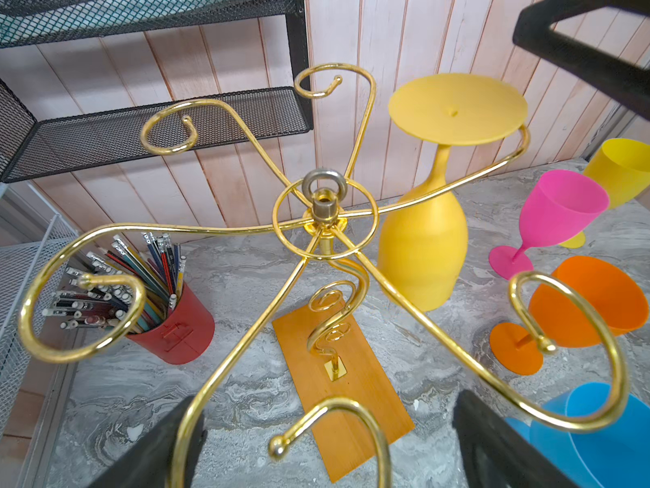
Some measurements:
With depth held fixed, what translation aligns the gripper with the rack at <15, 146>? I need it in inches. 13.5 inches left; 2.0 inches up
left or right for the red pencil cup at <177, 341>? left
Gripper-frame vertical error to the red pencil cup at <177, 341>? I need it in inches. 7.1 inches down
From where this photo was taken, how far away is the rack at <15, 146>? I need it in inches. about 12.0 inches
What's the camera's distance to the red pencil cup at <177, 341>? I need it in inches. about 14.7 inches
